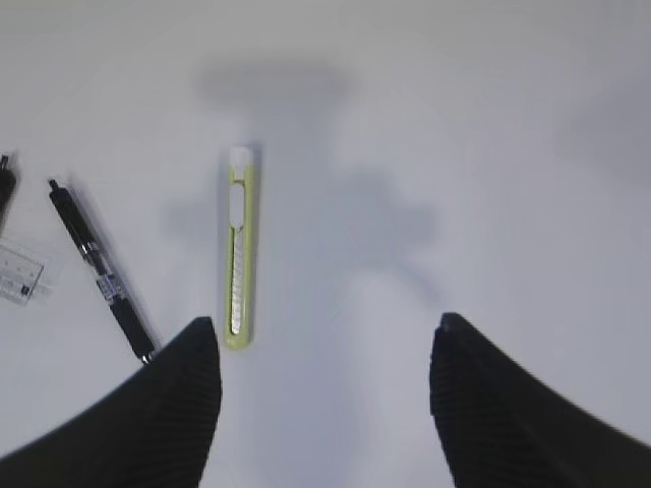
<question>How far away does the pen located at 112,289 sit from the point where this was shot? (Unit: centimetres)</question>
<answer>About 31.0 centimetres.</answer>
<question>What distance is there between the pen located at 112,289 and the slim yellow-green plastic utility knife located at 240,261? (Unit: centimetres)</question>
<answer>About 8.1 centimetres.</answer>
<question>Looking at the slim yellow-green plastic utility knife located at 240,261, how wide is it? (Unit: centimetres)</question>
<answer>About 1.6 centimetres.</answer>
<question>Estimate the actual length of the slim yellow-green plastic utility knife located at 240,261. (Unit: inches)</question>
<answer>About 4.9 inches.</answer>
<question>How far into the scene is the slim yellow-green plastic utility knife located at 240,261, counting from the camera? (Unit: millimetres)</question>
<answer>About 307 millimetres.</answer>
